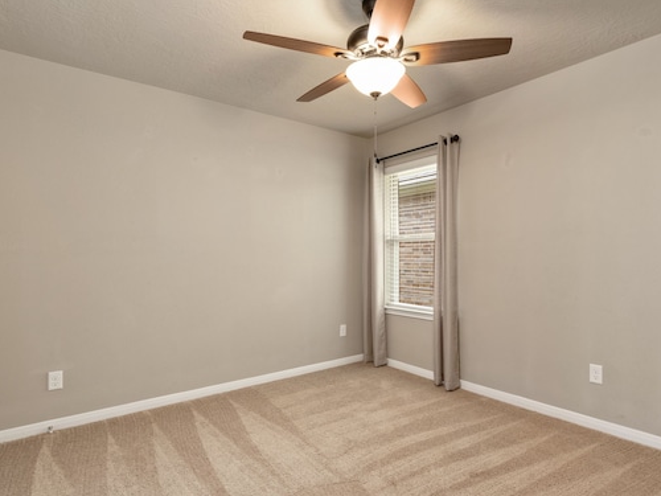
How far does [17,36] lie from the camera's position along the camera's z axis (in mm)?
2651

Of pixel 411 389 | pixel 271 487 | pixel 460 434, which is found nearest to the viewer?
pixel 271 487

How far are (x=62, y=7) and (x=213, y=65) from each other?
0.88 m

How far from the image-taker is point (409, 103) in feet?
8.62

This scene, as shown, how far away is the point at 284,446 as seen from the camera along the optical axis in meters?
2.64

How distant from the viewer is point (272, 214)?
399cm

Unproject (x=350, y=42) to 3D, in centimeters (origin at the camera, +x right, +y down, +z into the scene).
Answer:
(11, -108, 223)

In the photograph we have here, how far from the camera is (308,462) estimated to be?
243cm

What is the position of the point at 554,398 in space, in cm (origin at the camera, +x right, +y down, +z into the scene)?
(162, 109, 296)

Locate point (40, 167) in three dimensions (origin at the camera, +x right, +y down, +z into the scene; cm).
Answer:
(-192, -54, 294)

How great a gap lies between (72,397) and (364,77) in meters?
2.86

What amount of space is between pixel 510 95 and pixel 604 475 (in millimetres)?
2655

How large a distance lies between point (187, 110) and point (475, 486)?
10.9ft

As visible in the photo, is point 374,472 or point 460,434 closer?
point 374,472

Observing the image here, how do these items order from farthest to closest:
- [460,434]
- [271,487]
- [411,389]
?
[411,389] > [460,434] > [271,487]

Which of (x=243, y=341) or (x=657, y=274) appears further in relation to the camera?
(x=243, y=341)

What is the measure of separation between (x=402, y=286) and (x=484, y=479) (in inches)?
94.4

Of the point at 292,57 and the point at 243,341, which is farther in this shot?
the point at 243,341

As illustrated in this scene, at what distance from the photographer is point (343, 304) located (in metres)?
4.46

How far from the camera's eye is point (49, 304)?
2.97 meters

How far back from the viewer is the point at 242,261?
3.81 meters

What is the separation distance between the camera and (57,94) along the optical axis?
118 inches

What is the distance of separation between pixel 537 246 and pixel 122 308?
3.13m
